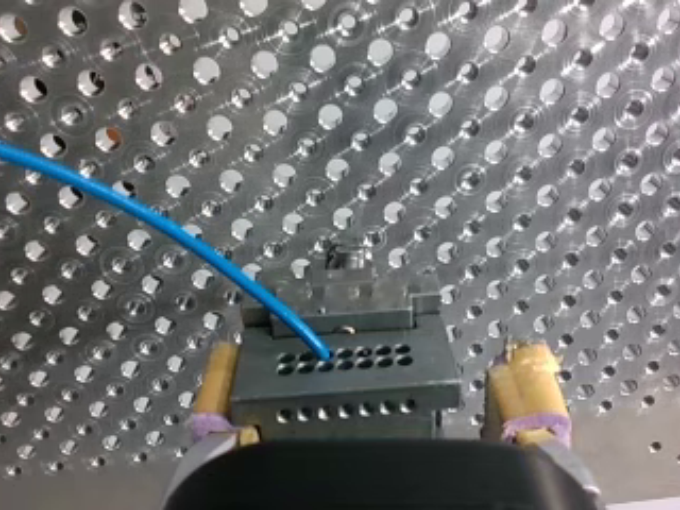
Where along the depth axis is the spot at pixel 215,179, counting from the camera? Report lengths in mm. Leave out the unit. 242
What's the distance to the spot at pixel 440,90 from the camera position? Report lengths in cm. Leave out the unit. 22.8
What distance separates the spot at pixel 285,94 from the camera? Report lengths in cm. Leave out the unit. 22.8
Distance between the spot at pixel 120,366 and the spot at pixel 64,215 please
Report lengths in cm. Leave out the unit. 7.1
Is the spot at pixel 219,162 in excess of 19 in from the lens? no
